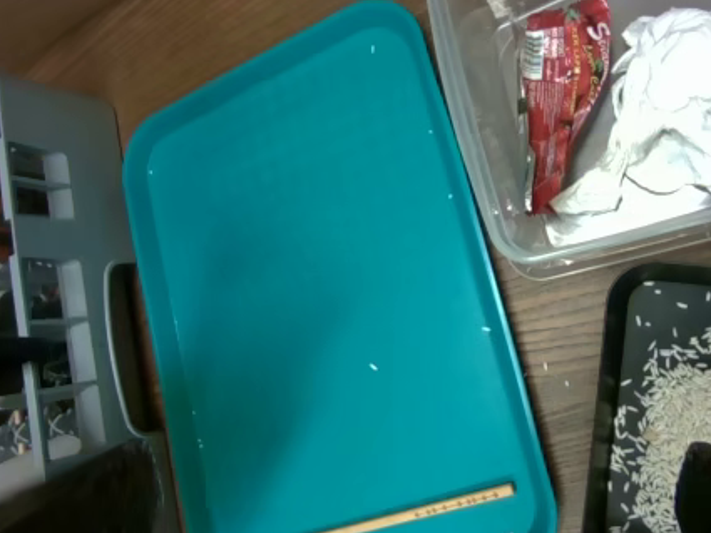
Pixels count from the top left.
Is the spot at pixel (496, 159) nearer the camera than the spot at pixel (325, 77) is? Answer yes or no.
yes

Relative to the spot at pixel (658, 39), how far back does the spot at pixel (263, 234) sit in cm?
17.5

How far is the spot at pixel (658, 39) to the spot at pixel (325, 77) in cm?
24.2

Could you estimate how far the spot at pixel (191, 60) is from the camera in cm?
50.6

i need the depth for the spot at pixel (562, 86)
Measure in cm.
31.9

